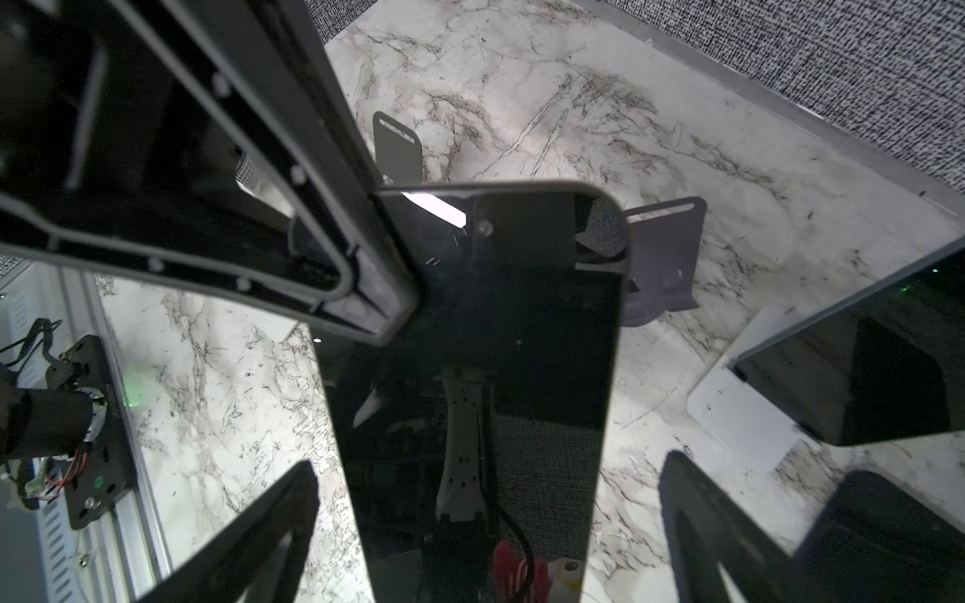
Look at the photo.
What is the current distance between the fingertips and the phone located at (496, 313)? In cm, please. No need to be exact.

5

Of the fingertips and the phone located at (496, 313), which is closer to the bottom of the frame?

the fingertips

